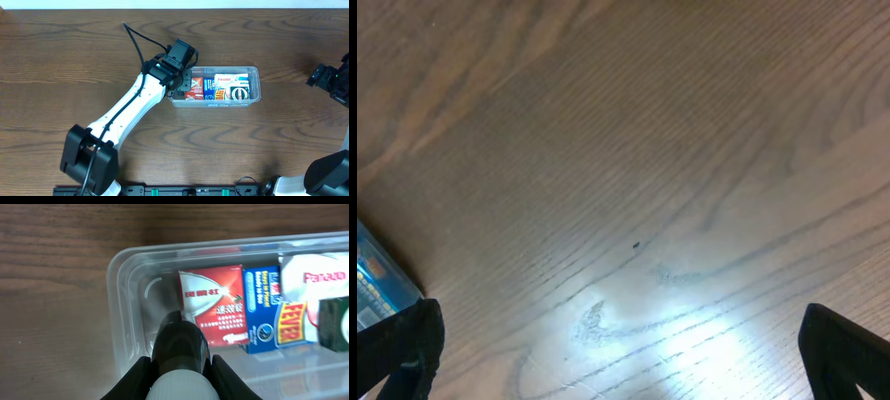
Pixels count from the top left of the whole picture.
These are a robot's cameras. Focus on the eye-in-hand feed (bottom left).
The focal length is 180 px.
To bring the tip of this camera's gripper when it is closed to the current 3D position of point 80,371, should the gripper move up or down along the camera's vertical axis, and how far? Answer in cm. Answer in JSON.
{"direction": "down", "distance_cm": 5.0}

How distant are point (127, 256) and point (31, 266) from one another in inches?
4.28

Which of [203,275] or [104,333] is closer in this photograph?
[203,275]

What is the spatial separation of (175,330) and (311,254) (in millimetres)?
173

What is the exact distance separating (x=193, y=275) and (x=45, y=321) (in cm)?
18.1

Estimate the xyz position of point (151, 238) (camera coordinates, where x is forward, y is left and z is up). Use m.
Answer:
(0.214, 0.030, 0.077)

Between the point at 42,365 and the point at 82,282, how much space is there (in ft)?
0.359

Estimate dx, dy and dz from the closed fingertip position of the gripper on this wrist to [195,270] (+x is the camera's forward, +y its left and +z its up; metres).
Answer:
(0.094, -0.022, 0.068)

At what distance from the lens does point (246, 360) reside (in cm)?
22.7

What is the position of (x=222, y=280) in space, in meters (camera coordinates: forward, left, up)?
(0.188, -0.049, 0.023)

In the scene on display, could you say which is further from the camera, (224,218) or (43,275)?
(224,218)

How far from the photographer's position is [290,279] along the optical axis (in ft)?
0.614

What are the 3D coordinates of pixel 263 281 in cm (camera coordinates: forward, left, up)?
(20.3, -10.1, 2.4)

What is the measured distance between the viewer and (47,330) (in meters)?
0.206

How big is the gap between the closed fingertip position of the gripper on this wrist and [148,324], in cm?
13.0

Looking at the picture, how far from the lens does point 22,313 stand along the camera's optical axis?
202 mm

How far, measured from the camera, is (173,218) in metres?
0.216

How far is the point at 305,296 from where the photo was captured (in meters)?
0.192

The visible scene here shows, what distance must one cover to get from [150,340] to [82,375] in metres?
0.094

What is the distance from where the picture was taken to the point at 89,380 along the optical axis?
0.216 metres

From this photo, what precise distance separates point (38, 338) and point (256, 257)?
0.916 feet

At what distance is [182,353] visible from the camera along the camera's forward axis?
9.1 cm

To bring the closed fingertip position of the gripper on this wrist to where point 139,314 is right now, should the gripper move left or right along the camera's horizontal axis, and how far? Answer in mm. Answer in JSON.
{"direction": "left", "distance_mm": 44}

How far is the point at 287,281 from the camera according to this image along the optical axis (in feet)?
0.620

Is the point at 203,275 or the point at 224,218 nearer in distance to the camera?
the point at 203,275
